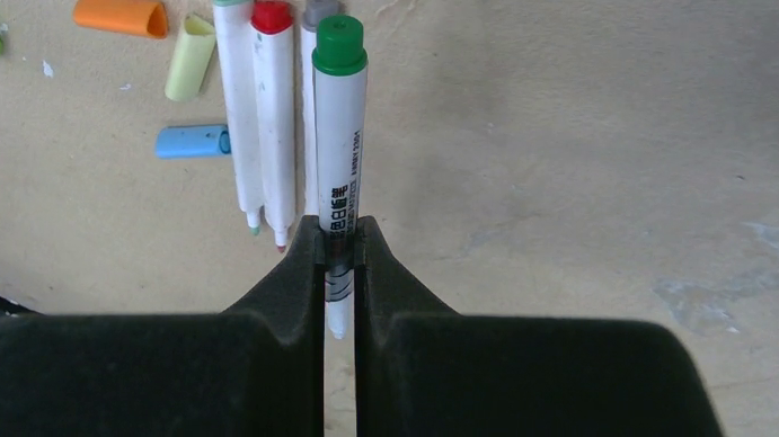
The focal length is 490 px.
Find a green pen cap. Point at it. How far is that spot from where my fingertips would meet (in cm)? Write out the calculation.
Where the fingertips would meet: pixel (341, 225), depth ≈ 15.0 cm
Green pen cap: pixel (338, 53), depth ≈ 9.0 cm
Forward = object depth - fingertip depth = 9.0 - 15.0 = -6.0 cm
Right of the fingertips ≈ 0.0 cm
Down from the fingertips ≈ -3.8 cm
Straight-line distance = √(forward² + right² + down²) = √((-6.0)² + 0.0² + (-3.8)²) = 7.1 cm
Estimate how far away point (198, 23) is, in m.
0.162
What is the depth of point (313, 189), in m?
0.191
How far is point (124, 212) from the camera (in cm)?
24.6
